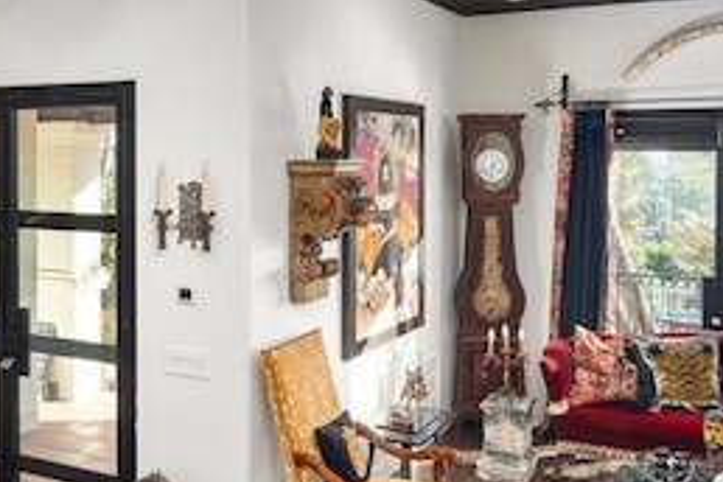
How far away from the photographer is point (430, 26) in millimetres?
6665

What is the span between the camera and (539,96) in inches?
280

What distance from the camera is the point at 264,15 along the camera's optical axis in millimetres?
4515

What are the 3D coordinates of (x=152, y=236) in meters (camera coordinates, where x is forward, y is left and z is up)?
(4.63, 1.02, 0.02)

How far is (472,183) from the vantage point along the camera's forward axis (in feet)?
22.5

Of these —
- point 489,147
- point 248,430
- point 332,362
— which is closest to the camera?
point 248,430

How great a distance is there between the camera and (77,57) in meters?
4.84

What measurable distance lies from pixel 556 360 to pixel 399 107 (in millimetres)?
1849

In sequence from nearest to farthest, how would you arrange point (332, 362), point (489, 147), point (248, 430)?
point (248, 430)
point (332, 362)
point (489, 147)

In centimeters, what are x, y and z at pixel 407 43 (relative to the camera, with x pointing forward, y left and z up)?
(628, -27, 123)

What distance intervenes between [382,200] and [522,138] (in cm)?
173

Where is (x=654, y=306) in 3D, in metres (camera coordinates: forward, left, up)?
(6.90, -2.01, -0.48)

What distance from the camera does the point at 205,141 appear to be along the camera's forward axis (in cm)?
451

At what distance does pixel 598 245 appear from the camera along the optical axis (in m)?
6.86

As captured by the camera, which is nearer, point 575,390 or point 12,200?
point 12,200

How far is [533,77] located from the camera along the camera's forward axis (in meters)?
7.13

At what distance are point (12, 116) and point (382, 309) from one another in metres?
2.38

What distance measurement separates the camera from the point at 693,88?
668 centimetres

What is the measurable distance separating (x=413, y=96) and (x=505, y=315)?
5.56ft

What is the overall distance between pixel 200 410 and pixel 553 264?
10.9ft

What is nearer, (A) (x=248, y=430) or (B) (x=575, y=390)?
(A) (x=248, y=430)

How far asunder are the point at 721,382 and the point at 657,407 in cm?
51

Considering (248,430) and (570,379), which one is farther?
(570,379)
